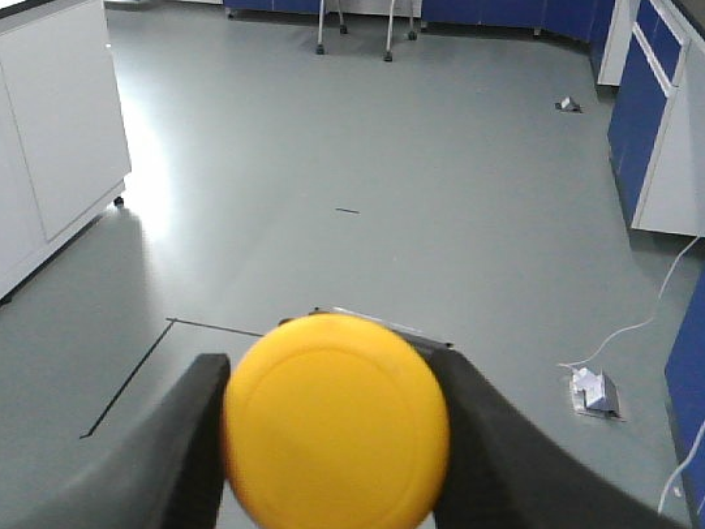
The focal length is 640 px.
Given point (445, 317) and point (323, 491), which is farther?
point (445, 317)

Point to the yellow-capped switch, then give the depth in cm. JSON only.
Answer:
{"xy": [338, 434], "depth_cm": 9.9}

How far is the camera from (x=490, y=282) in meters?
2.01

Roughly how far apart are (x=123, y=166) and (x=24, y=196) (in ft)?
1.70

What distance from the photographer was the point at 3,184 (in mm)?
1776

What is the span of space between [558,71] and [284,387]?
13.189 feet

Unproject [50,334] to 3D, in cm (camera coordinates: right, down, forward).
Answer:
(-84.1, 19.4, 178.3)

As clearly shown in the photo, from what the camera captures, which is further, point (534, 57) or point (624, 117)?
point (534, 57)

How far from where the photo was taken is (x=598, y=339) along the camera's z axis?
5.881 ft

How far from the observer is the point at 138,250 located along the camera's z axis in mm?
2137

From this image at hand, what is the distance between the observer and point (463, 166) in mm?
2690

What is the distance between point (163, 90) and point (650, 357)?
2.78 m

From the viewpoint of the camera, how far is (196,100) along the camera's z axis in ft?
10.96

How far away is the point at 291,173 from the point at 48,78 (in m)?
1.01

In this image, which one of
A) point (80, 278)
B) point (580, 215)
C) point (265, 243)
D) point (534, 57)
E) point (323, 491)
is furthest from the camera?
point (534, 57)

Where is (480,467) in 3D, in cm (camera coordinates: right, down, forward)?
(1.7, 2.7, 9.0)

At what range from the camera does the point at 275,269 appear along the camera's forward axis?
2.04 m

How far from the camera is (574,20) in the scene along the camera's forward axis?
4.05 meters
